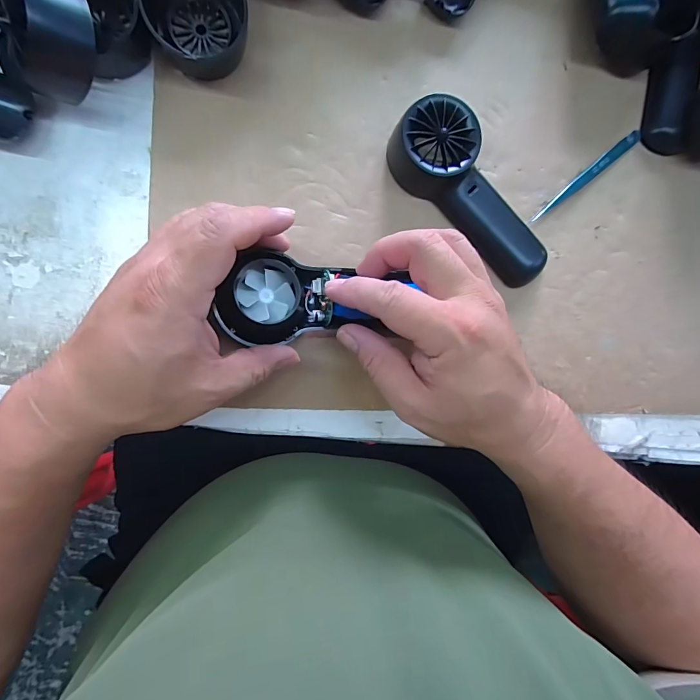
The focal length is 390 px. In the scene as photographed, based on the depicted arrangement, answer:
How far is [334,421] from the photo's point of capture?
0.944 feet

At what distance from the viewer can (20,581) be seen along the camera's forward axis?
21.8cm

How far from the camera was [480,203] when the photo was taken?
284 millimetres

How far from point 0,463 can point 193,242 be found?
0.146 m

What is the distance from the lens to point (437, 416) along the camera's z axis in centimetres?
21.6

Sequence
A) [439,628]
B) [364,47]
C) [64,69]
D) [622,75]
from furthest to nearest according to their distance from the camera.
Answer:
1. [622,75]
2. [364,47]
3. [64,69]
4. [439,628]

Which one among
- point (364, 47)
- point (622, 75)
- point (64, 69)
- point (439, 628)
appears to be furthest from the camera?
point (622, 75)

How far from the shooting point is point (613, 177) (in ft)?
1.028

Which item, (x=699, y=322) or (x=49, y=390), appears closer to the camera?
(x=49, y=390)

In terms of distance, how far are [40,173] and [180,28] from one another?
0.436ft

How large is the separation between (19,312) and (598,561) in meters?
0.398

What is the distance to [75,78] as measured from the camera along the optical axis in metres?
0.229

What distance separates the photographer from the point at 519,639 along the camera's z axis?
0.206 m

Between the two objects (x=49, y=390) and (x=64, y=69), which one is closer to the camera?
(x=49, y=390)

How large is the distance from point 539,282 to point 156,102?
0.306 meters

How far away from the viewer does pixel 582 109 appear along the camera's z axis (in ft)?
1.027

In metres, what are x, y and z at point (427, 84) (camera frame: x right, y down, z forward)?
(0.059, -0.201, 0.294)

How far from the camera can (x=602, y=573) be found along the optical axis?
0.789ft

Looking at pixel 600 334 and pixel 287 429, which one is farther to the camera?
pixel 600 334

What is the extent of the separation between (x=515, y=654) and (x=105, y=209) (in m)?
0.357

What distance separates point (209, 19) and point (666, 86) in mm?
358

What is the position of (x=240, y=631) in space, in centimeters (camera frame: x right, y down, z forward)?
(-5.2, 13.4, 18.4)

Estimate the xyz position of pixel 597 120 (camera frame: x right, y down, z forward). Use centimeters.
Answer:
(20.0, -18.6, 31.4)
